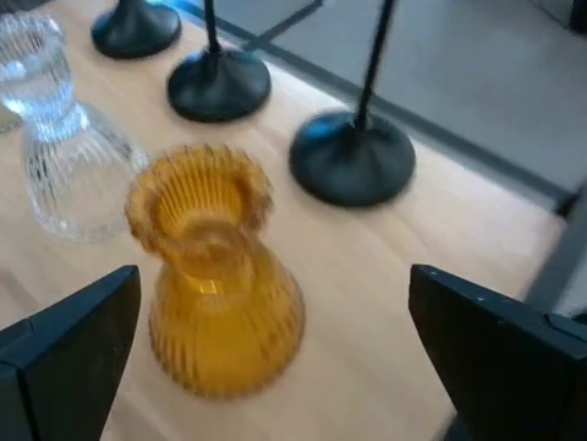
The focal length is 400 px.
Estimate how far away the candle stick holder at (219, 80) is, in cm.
25.3
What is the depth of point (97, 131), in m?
0.189
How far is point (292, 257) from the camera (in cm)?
19.2
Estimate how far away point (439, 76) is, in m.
1.736
